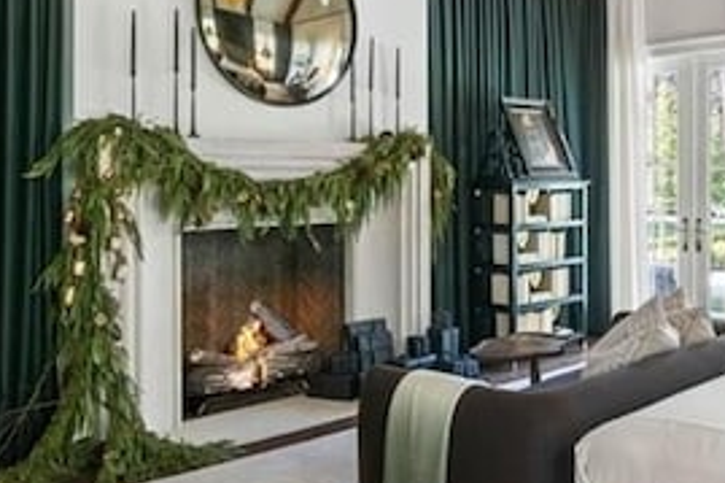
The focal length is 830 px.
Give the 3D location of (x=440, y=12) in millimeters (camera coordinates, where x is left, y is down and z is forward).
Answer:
(-553, -1592, 5681)

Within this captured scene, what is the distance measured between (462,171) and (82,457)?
3.05 metres

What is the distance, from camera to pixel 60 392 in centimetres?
423

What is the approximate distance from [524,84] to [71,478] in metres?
4.00

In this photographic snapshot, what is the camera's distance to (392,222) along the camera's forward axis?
517 cm

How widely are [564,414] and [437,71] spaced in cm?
389

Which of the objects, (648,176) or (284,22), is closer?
(284,22)

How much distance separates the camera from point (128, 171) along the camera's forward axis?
4.10 meters

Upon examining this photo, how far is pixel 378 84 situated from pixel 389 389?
111 inches

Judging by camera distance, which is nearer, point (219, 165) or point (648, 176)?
point (219, 165)

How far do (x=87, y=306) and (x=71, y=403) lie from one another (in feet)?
1.41

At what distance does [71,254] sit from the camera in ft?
13.3

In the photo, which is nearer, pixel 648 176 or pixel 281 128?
pixel 281 128

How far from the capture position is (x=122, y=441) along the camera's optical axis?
401 cm

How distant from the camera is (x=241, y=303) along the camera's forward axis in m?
5.09

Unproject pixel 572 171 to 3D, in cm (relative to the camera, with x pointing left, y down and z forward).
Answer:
(-154, -51, 591)

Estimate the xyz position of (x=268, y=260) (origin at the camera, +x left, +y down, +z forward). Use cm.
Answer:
(53, 10, 516)

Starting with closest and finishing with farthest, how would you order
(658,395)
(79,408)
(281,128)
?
(658,395), (79,408), (281,128)

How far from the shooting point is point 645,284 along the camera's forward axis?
21.0 ft

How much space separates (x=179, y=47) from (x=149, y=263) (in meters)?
1.10

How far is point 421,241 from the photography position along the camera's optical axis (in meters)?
5.21

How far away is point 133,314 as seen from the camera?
4235 millimetres

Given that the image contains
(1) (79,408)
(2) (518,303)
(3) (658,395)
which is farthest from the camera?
(2) (518,303)
